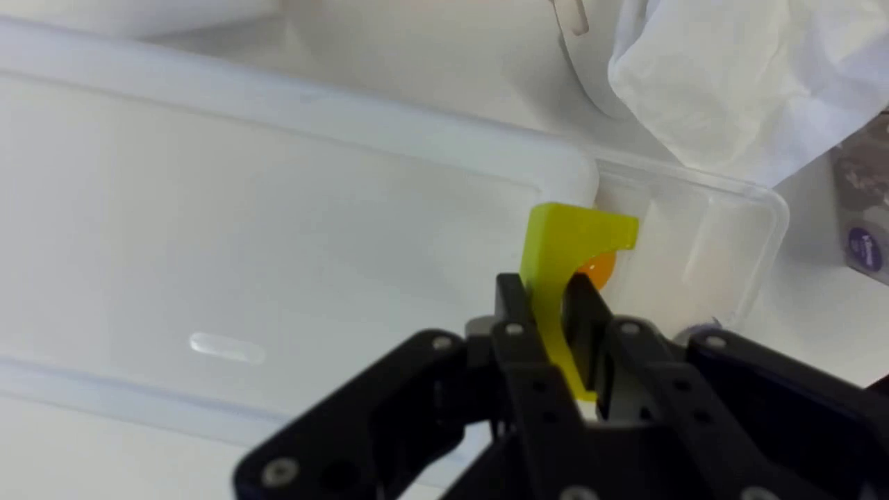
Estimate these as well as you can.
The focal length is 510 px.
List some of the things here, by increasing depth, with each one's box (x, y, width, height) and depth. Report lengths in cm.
1. clear plastic container: [0, 20, 788, 426], 25.8 cm
2. white plastic bag: [608, 0, 281, 186], 27.3 cm

